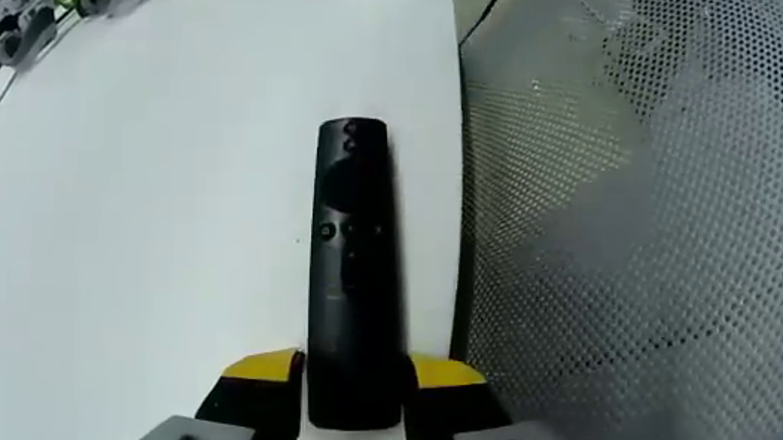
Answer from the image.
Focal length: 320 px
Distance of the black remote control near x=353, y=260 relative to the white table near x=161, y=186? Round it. I get 5 in.
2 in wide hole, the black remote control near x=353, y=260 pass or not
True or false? True.
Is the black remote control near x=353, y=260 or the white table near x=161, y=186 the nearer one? It looks like the black remote control is nearer.
